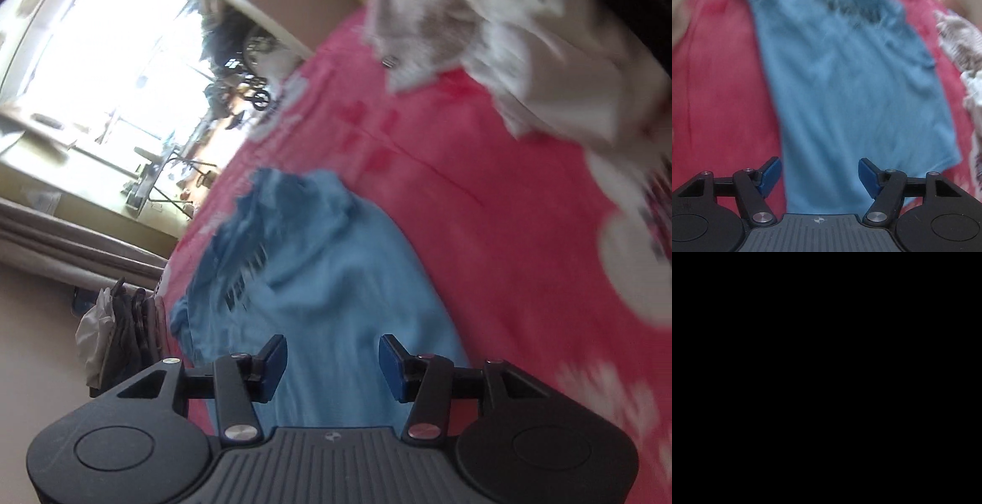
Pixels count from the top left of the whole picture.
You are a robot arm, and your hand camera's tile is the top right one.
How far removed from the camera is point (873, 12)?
0.37 m

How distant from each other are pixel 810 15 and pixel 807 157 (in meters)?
0.23

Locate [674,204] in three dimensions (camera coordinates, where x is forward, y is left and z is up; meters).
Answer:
(0.055, 0.061, -0.033)

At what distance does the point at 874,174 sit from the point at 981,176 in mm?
598

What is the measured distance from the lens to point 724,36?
0.21 meters

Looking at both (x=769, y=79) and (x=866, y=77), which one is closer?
(x=769, y=79)

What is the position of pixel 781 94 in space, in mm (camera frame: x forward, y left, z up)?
(228, 55, 38)

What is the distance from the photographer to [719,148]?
0.18 metres

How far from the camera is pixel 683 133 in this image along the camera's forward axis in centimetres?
16.3

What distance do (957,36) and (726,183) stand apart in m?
0.80

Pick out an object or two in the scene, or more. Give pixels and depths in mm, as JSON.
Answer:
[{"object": "pink bedspread", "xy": [716, 91], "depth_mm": 191}, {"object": "blue T-shirt", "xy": [845, 70], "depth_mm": 284}]

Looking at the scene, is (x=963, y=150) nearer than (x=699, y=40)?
No

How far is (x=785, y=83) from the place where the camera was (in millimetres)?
235

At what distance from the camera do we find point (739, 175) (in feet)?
0.29

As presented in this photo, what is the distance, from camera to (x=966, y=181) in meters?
0.39

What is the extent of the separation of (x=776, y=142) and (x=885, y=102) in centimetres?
18.8

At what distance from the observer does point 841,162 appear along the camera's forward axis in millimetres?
240

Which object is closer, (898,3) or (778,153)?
(778,153)
